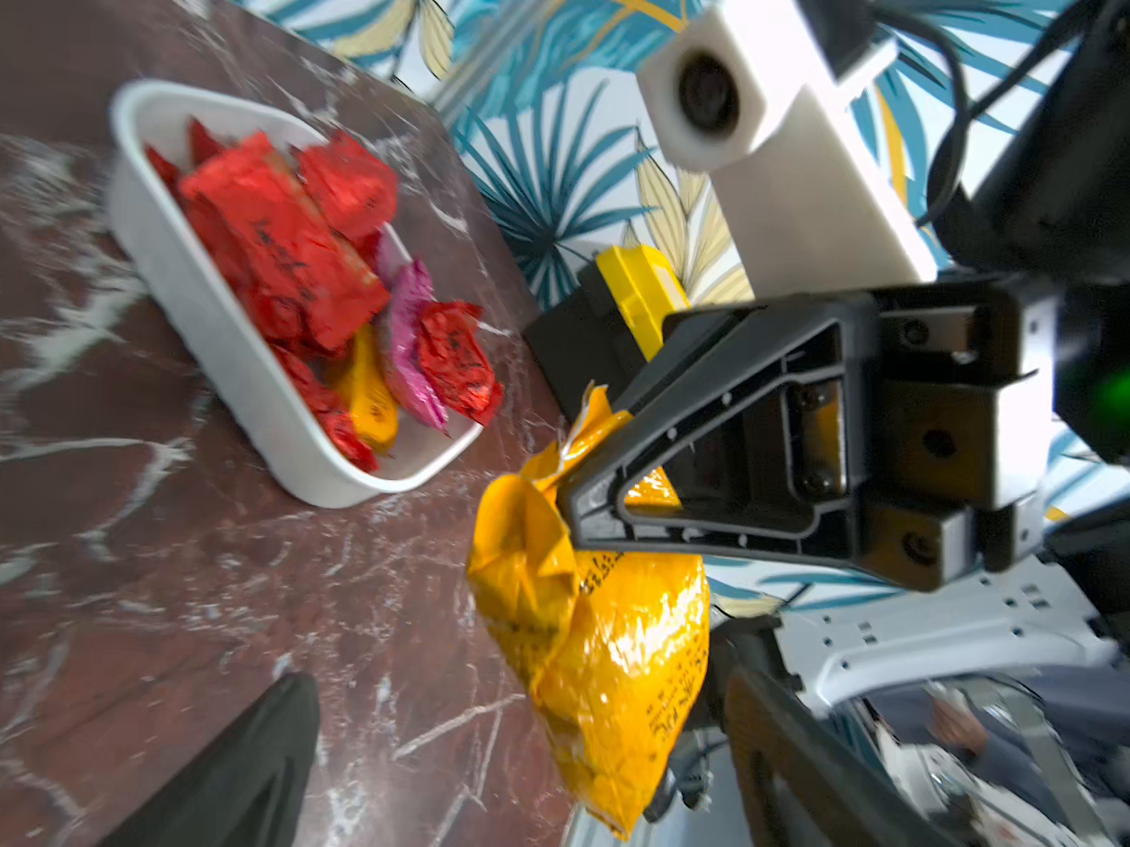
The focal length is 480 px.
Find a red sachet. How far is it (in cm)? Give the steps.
Pixel: (453, 363)
Endpoints: (423, 373), (484, 356)
Span in the image = √((484 - 423)² + (373 - 356)²) = 63 px
Real span ≈ 4.5 cm
Depth = focal length · real span / span in the image = 480 · 4.5 / 63 = 34.3 cm
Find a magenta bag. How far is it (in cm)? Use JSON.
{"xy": [411, 292], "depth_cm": 31.9}
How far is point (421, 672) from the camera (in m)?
0.305
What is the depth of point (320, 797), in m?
0.233
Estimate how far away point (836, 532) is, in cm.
12.5
